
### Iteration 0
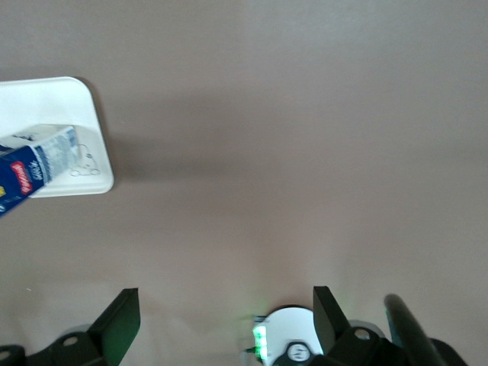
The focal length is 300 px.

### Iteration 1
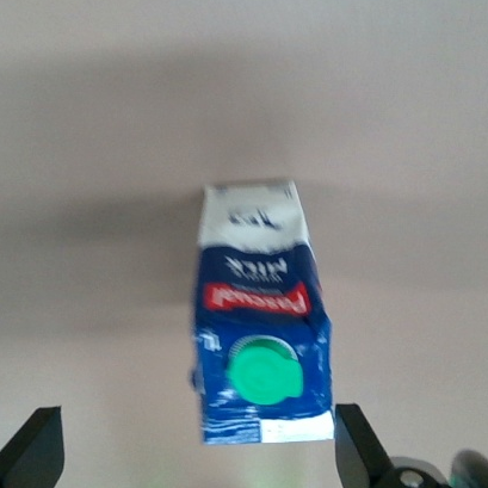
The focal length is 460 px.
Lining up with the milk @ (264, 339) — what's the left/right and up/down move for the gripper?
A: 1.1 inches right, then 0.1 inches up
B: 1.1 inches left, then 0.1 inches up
A
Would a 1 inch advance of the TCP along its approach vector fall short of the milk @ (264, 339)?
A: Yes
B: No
A
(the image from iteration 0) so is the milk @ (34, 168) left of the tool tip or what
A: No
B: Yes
B
